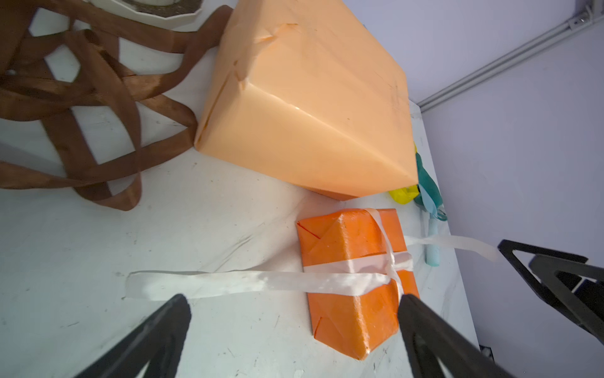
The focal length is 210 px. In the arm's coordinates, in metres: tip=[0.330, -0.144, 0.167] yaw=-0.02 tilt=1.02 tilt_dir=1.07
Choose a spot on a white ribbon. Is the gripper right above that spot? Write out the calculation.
White ribbon: at (228, 281)
Where the gripper would land: (204, 290)
Error right in the picture ≈ 0.023 m
Error up in the picture ≈ 0.007 m
Picture right, in the arm's axes = (cos(yaw), sin(yaw)) = (cos(-0.02), sin(-0.02)) = (1.000, -0.020)
Picture up, in the arm's axes = (-sin(yaw), cos(yaw)) = (0.020, 1.000)
Move = error right × picture right + error up × picture up = 0.023 × (1.000, -0.020) + 0.007 × (0.020, 1.000) = (0.023, 0.007) m
Target = tip + move = (0.330, -0.144) + (0.023, 0.007) = (0.353, -0.137) m
Length of the move = √(0.023² + 0.007²) = 0.024 m
Lined up (within 0.02 m)? 0.024 ≥ 0.02, so no
